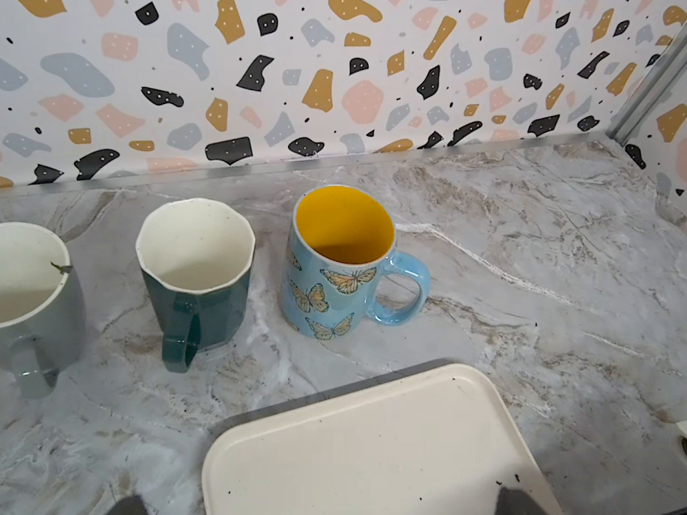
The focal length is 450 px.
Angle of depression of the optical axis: 50 degrees
